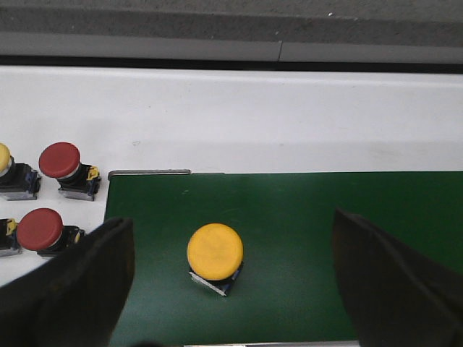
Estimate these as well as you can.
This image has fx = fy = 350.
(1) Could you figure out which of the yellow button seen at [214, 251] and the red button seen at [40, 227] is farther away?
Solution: the red button
